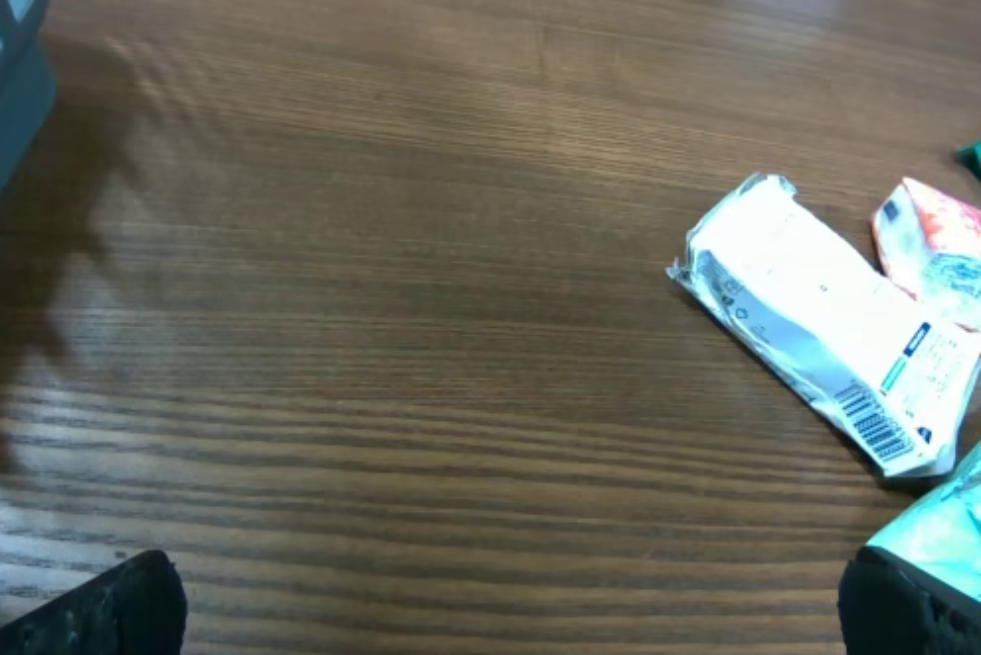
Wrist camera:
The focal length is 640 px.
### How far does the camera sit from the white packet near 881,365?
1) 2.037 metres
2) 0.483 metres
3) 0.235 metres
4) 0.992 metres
3) 0.235 metres

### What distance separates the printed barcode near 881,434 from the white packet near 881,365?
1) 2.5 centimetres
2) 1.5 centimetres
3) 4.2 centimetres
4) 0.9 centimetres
1) 2.5 centimetres

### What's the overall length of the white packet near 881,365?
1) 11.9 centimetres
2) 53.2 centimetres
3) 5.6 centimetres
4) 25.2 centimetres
1) 11.9 centimetres

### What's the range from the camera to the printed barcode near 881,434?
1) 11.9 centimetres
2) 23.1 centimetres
2) 23.1 centimetres

